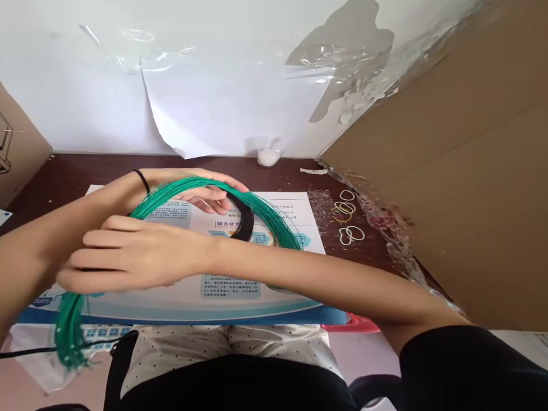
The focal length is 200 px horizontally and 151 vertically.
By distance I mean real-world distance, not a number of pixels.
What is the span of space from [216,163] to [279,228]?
0.25 m

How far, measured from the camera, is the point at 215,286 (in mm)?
266

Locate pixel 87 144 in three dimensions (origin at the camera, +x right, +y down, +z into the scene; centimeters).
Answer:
(-37.8, -16.9, 33.6)

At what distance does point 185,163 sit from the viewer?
44.1 cm

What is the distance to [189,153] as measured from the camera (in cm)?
37.7

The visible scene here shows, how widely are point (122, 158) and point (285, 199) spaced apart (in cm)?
38.0

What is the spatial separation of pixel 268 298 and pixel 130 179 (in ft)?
0.90

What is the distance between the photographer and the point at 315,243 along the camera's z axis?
0.36 meters

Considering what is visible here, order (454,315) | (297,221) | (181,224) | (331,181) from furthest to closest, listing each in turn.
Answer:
(331,181)
(297,221)
(181,224)
(454,315)

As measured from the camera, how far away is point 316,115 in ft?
1.36

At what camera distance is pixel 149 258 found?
13.9cm

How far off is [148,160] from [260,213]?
0.32 meters

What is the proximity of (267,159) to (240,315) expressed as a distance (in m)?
0.38

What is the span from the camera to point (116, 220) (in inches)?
5.79

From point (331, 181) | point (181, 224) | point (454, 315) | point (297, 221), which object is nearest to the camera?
point (454, 315)

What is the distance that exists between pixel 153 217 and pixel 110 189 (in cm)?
13.3

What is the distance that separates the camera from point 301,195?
1.384 feet

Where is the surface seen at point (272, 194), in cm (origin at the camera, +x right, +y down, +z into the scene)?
(-0.4, -2.8, 40.8)

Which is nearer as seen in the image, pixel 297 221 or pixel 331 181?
pixel 297 221

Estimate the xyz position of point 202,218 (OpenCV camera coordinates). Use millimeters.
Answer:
(-124, 30, 336)

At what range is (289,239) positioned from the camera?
0.35 metres

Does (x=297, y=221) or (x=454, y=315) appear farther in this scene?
(x=297, y=221)
